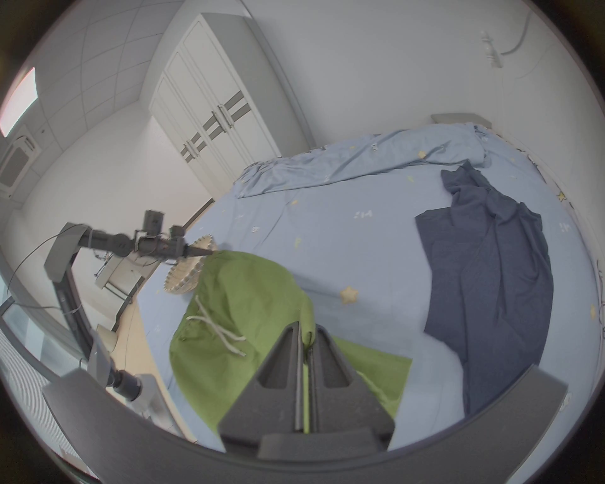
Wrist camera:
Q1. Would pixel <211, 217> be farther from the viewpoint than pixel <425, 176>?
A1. yes

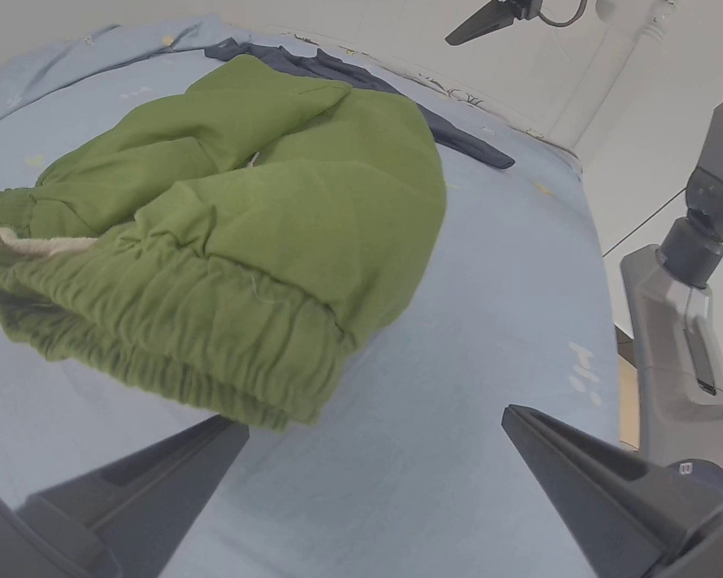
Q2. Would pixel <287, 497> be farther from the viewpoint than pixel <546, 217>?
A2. no

